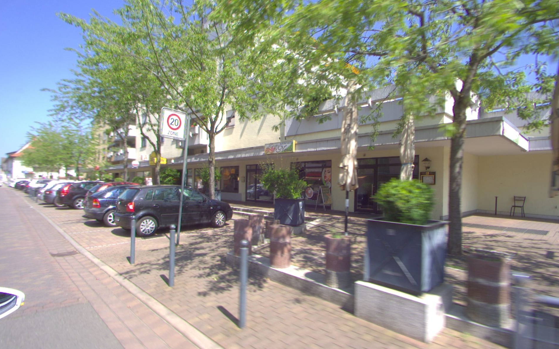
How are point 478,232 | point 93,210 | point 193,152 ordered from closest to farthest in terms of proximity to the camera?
point 478,232 → point 93,210 → point 193,152

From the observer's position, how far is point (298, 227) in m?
7.45

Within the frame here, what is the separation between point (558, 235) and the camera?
26.3ft

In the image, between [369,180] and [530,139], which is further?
[369,180]

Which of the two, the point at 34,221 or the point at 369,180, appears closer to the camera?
the point at 34,221

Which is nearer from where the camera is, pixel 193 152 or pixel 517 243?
pixel 517 243

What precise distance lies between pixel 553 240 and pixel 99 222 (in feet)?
47.0

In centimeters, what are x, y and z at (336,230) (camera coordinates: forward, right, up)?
(797, 157, -150)

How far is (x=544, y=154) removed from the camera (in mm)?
12227

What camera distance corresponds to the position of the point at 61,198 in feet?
50.7

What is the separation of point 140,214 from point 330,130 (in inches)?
375

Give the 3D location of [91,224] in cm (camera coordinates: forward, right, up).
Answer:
(1053, -681, -175)

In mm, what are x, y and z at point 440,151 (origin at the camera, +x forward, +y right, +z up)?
(10818, 6003, 829)

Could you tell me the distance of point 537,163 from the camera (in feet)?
40.5

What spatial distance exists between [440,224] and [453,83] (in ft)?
4.83

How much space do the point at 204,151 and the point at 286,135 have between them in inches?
327

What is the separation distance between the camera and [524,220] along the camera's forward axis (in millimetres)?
11338

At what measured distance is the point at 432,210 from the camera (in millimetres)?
3190

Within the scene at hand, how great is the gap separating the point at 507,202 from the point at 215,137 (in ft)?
43.5

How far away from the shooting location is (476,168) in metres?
13.6

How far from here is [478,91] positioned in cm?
310

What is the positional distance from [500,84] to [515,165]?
13009mm

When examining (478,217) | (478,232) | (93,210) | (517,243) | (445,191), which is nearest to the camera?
(517,243)
